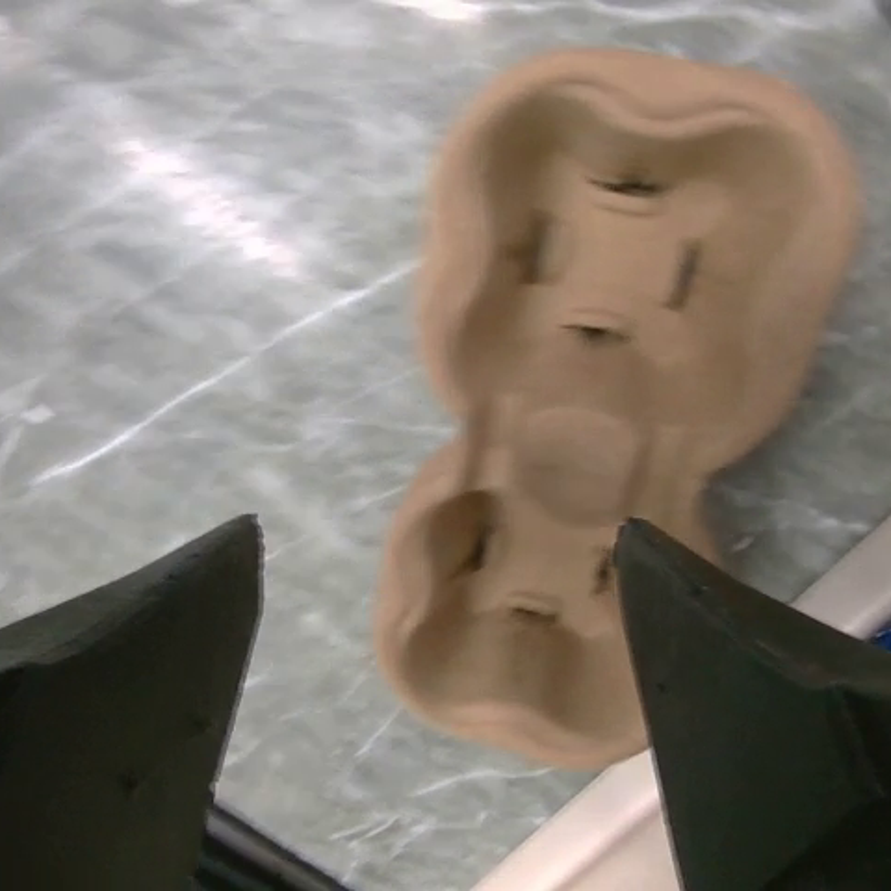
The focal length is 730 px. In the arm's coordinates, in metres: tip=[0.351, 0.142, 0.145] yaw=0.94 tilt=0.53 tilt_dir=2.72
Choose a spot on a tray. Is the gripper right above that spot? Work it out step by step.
Tray: pixel (600, 372)
Where the gripper would land: (476, 426)
Error right in the picture ≈ 0.035 m
Error up in the picture ≈ 0.011 m
Picture right, in the arm's axes = (cos(yaw), sin(yaw)) = (cos(0.94), sin(0.94)) = (0.590, 0.808)
Picture up, in the arm's axes = (-sin(yaw), cos(yaw)) = (-0.808, 0.590)
Move = error right × picture right + error up × picture up = 0.035 × (0.590, 0.808) + 0.011 × (-0.808, 0.590) = (0.012, 0.035) m
Goal = tip + move = (0.351, 0.142) + (0.012, 0.035) = (0.363, 0.177) m
Distance to move = √(0.012² + 0.035²) = 0.037 m
Lined up (within 0.02 m)? 0.037 ≥ 0.02, so no
